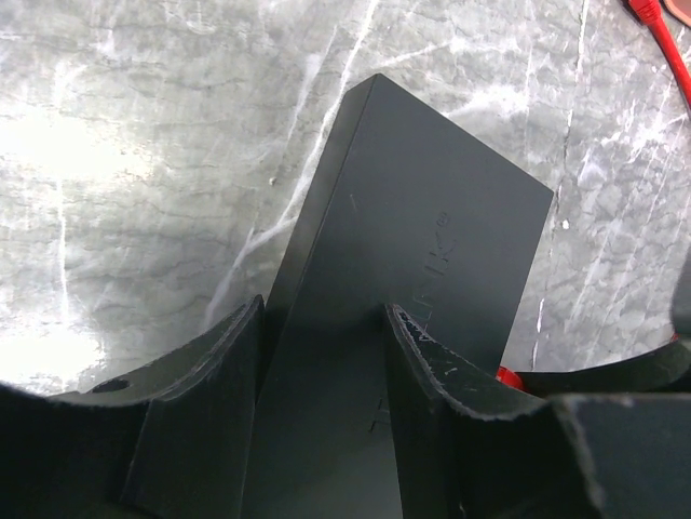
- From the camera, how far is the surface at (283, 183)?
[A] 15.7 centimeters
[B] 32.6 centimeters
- [A] 15.7 centimeters
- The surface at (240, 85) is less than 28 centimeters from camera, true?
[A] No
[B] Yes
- [B] Yes
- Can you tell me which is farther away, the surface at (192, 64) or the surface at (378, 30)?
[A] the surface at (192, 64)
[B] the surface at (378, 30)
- [B] the surface at (378, 30)
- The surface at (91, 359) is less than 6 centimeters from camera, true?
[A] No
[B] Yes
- [A] No
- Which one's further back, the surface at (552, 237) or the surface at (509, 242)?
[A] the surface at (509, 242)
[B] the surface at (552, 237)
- [B] the surface at (552, 237)
